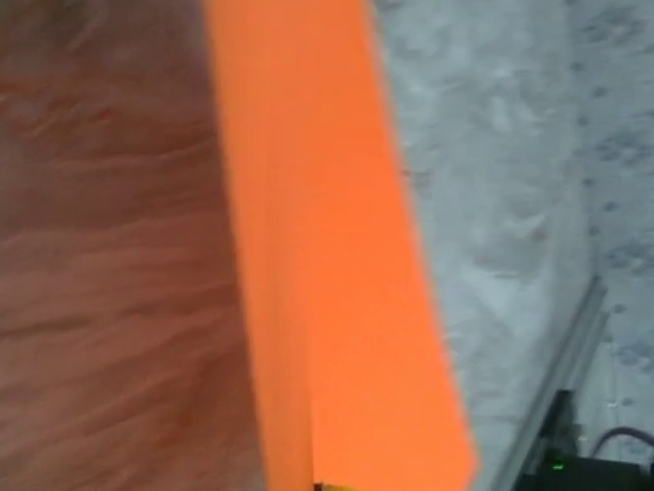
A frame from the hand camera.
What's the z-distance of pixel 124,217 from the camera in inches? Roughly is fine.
Close to 6 in.
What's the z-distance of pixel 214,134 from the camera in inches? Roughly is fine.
Close to 7 in.
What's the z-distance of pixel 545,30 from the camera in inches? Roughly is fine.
Close to 21 in.
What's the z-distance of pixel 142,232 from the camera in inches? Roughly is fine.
Close to 6 in.
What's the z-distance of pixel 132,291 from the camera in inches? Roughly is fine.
Close to 6 in.
